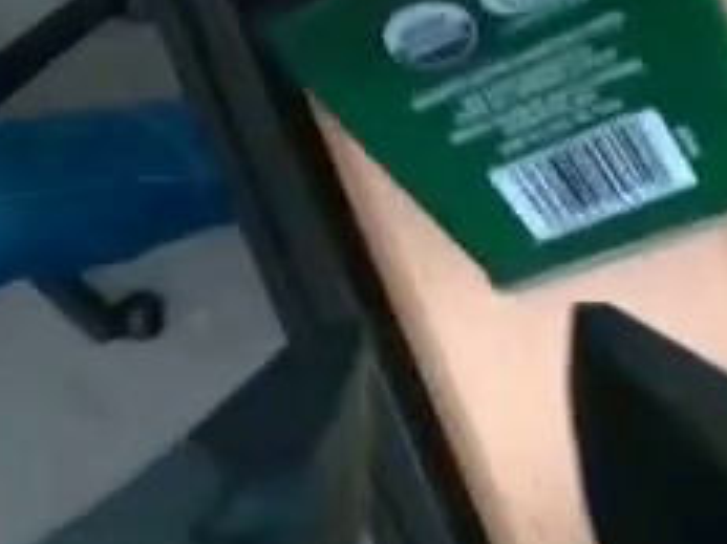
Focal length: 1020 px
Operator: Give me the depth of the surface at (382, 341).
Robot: 9.3 centimetres
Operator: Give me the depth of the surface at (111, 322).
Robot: 123.4 centimetres
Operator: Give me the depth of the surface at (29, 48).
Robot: 110.5 centimetres
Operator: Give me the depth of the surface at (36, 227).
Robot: 75.4 centimetres
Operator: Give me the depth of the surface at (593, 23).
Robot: 13.5 centimetres
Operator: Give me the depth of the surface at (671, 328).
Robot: 20.9 centimetres
